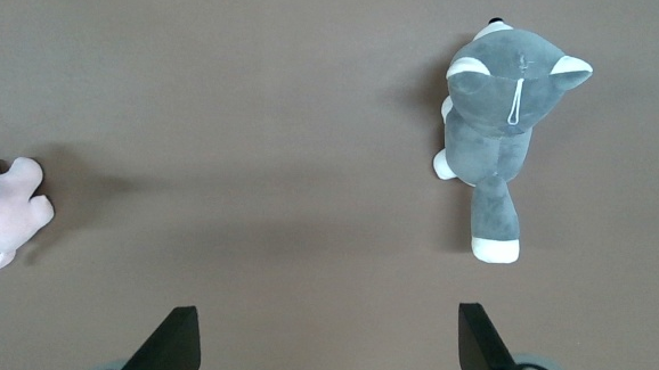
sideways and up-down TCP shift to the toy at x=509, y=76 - 0.16 m right, 0.10 m up
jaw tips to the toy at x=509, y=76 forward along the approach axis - 0.27 m
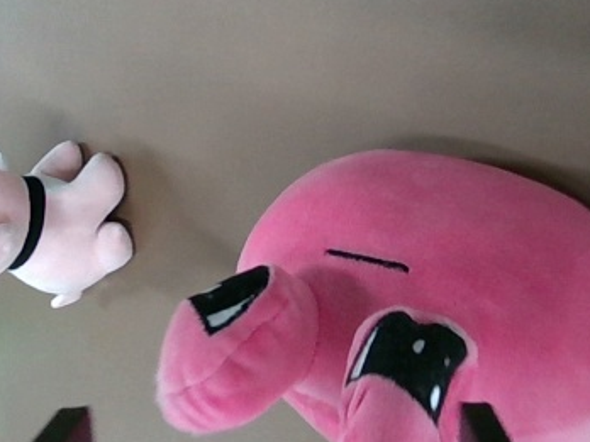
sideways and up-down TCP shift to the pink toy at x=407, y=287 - 0.04 m right, 0.02 m up
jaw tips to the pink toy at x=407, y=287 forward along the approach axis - 0.06 m
